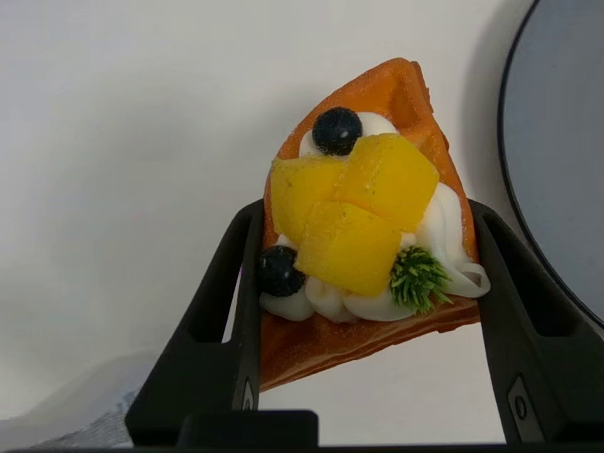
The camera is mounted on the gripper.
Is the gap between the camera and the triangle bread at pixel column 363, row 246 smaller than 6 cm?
No.
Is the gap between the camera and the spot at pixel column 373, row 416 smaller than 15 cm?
No.
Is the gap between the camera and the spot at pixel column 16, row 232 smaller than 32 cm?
Yes.
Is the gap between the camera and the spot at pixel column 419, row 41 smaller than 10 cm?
No.
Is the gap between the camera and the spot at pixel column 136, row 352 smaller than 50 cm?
Yes.
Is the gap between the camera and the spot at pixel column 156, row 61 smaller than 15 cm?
No.
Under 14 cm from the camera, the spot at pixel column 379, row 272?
Yes.
